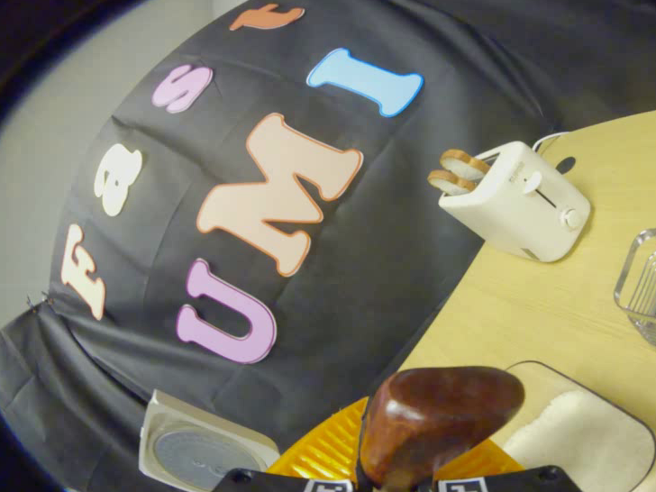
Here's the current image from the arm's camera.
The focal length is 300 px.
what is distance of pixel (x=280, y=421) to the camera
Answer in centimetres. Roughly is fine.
70 cm.

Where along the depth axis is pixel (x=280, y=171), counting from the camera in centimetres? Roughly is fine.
68 cm.

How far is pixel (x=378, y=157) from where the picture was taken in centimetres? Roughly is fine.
66 cm.

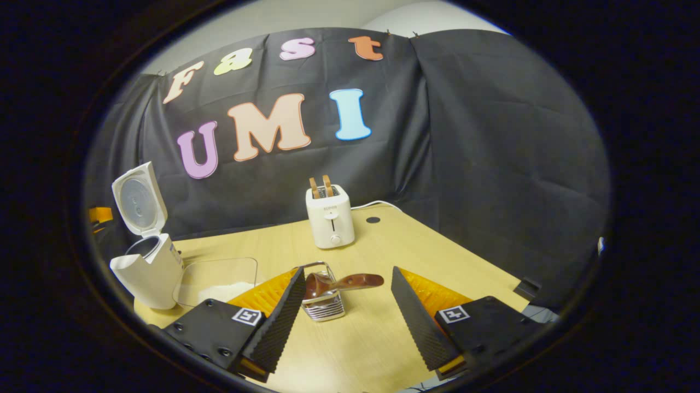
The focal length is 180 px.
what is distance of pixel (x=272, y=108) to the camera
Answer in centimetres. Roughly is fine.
64 cm.

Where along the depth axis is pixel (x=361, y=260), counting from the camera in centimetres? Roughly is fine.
45 cm.

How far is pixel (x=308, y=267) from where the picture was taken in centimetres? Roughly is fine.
32 cm.

